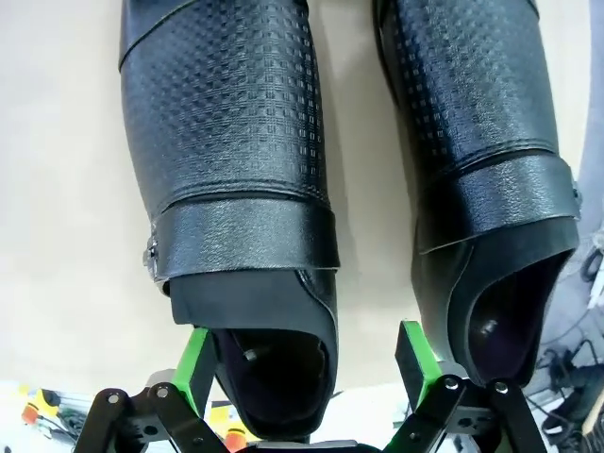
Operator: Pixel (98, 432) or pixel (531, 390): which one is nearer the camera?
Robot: pixel (98, 432)
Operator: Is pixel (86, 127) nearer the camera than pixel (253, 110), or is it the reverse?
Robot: pixel (253, 110)
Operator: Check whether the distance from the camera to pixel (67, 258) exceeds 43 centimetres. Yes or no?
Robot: no
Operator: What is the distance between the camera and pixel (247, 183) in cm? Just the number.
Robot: 10.7
